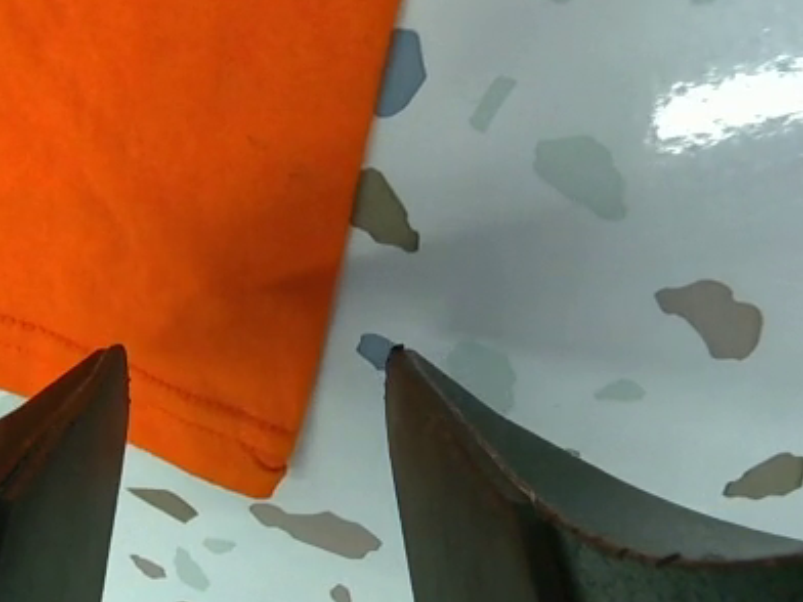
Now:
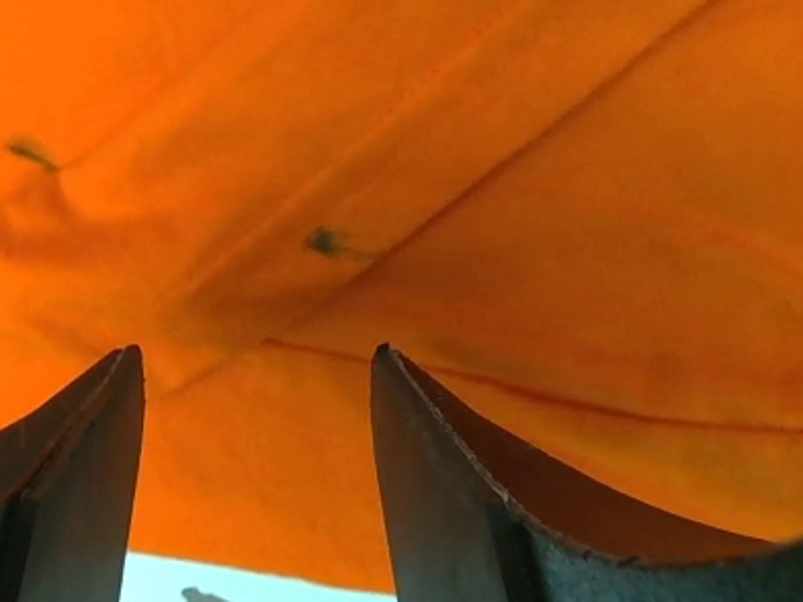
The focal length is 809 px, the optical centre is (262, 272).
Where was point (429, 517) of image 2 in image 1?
on the gripper
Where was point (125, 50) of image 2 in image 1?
out of view
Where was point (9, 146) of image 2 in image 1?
out of view
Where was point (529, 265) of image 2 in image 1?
out of view
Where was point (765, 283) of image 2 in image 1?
out of view
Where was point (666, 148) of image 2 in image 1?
out of view
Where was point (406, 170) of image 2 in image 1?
out of view
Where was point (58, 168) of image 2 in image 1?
out of view
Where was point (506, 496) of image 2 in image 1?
on the gripper
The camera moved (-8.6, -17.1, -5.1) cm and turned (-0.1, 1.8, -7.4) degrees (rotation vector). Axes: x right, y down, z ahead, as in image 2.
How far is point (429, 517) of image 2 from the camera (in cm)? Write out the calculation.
Match in image 1: it moves with the camera, so can't triangulate
Estimated depth ≈ 10.0 cm
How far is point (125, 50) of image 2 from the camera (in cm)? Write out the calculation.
Match in image 1: out of view, so can't triangulate
Estimated depth ≈ 16.5 cm
